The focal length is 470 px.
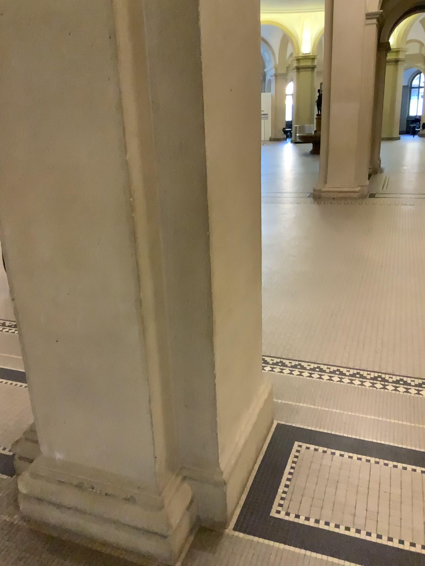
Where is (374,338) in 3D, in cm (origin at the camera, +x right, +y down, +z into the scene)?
(117, 44, 341)

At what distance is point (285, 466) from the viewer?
2.19 metres

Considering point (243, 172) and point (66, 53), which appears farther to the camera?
point (243, 172)

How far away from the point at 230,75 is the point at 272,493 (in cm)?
169

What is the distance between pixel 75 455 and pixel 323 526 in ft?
3.35

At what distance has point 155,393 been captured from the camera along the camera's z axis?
169cm

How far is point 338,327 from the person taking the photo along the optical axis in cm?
361

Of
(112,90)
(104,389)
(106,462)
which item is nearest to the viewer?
(112,90)

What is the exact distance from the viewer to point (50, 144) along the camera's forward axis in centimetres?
146

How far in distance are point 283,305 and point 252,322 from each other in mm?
1915

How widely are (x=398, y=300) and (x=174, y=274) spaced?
3.01 metres

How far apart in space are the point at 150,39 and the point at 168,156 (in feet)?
1.15

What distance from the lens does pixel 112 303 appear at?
156 cm

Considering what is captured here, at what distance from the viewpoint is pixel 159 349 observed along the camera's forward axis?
169cm

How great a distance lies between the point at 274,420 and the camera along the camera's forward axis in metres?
2.54

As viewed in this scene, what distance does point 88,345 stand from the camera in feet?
5.49

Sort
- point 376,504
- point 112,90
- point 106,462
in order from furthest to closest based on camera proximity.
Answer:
point 376,504 → point 106,462 → point 112,90

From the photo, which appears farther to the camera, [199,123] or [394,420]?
[394,420]

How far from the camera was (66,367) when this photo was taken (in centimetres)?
175

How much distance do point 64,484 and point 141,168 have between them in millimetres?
1278

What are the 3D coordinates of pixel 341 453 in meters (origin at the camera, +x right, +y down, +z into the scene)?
(0.62, 0.85, 2.27)

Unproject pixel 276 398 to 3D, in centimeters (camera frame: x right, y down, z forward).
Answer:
(38, 70, 274)

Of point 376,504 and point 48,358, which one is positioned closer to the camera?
point 48,358
